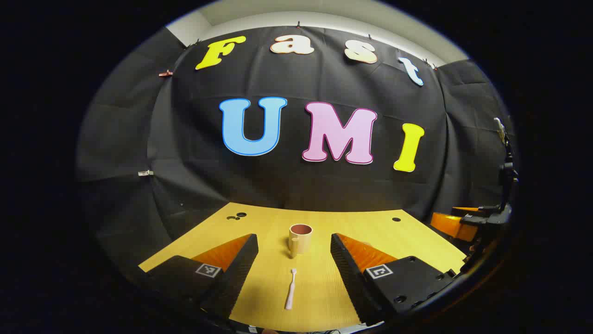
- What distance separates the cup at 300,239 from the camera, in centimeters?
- Its depth is about 40.6 cm.
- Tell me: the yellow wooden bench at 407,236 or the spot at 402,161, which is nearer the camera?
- The yellow wooden bench at 407,236 is closest.
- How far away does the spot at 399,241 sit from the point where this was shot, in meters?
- Its depth is about 0.432 m.
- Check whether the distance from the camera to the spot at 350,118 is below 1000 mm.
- yes
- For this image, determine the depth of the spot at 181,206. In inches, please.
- It's roughly 24.3 in from the lens.
